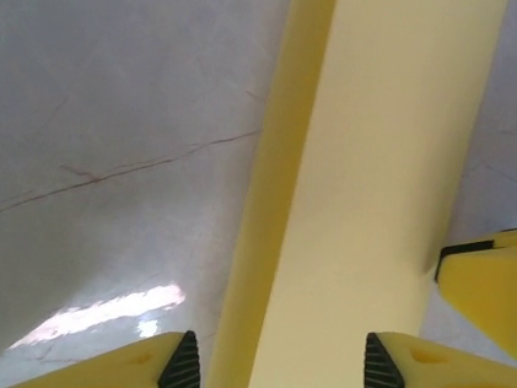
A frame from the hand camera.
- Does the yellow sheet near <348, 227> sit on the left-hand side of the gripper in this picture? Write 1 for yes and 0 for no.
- 0
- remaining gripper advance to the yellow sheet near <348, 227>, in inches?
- 2.4 inches
